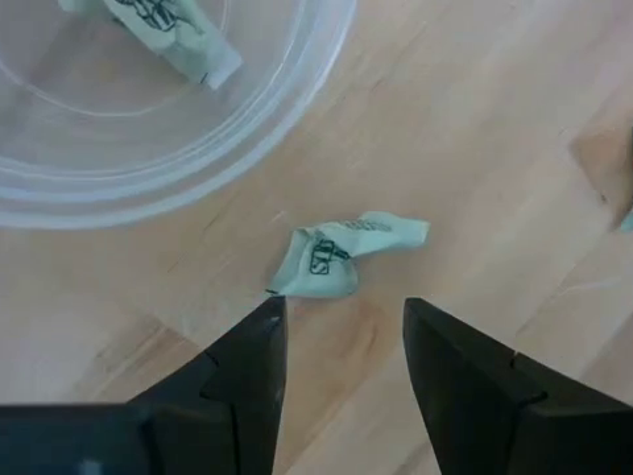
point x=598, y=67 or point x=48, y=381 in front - point x=48, y=381
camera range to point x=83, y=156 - 122mm
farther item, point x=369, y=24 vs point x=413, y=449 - point x=413, y=449
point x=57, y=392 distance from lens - 140mm
